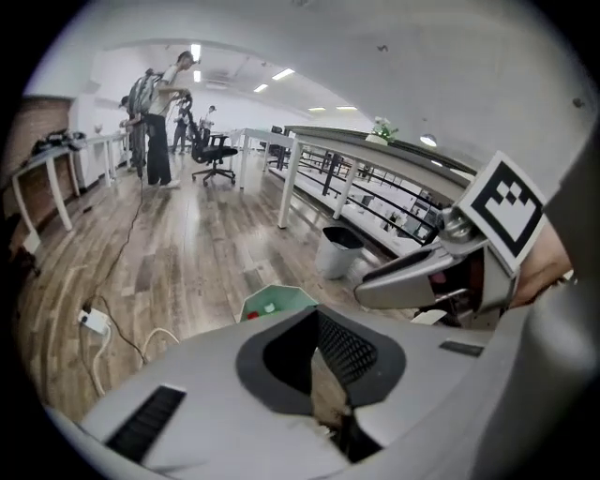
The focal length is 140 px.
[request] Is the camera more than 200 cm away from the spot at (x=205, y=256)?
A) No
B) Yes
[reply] A
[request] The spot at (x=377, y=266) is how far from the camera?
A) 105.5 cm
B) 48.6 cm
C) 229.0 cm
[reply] A
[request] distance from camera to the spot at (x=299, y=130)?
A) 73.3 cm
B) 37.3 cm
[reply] A
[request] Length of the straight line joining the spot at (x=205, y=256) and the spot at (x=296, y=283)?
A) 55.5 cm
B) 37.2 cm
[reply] A
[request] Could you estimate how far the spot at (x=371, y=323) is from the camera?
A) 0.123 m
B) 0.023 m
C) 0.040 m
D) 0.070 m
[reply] D
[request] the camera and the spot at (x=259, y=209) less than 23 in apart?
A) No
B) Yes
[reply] A
